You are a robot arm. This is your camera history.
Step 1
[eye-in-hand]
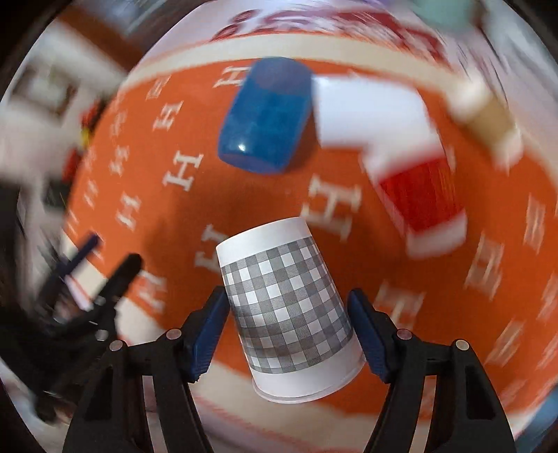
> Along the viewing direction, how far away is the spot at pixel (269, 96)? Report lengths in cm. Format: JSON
{"value_cm": 14.0}
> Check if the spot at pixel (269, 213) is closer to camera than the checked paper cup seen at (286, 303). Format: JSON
{"value": false}
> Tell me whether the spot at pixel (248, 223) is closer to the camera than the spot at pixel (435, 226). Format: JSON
{"value": false}
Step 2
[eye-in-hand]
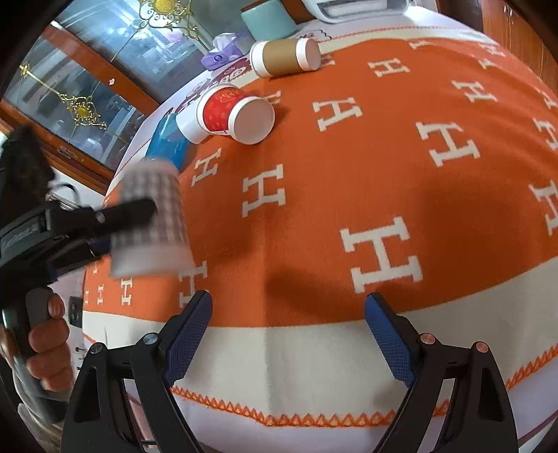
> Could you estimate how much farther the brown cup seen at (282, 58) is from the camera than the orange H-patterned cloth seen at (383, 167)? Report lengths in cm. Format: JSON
{"value_cm": 6.8}
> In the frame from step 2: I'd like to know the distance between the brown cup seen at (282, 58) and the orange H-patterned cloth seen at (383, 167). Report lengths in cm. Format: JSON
{"value_cm": 22.3}
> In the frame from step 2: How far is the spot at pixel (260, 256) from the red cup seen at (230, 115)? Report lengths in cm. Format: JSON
{"value_cm": 14.3}
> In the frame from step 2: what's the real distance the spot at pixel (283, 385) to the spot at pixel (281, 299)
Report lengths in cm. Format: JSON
{"value_cm": 6.6}
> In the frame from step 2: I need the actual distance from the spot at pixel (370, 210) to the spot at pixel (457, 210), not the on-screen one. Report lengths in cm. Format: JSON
{"value_cm": 6.8}
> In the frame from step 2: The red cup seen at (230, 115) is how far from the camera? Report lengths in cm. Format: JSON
{"value_cm": 18.3}
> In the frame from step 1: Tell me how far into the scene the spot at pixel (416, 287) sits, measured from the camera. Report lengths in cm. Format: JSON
{"value_cm": 15.6}
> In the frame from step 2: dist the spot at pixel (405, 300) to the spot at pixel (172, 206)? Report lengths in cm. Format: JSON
{"value_cm": 17.2}
